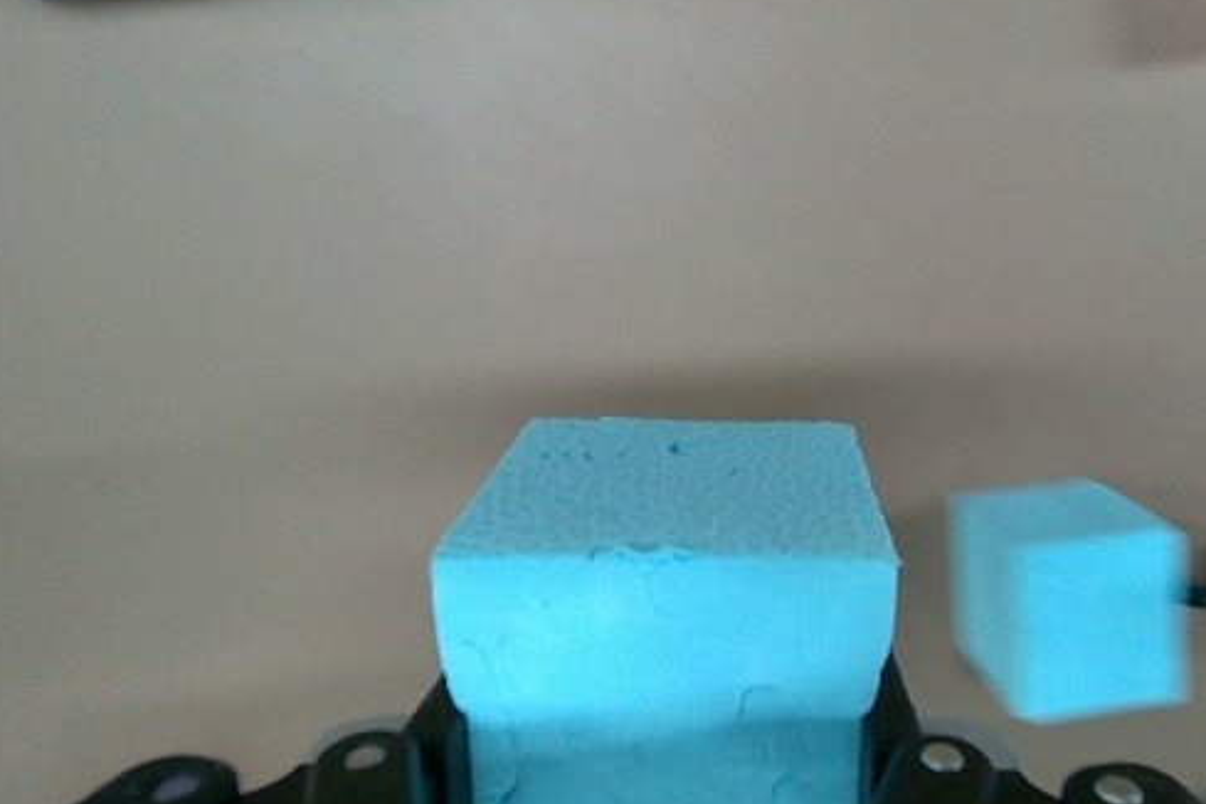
Which way should a virtual pan shift the view, left or right, so that the light-blue block @ 1069,575 drifts toward the edge? -> left
If only the right half of the picture were kept, would the light-blue block @ 1069,575 be cropped out? -> no
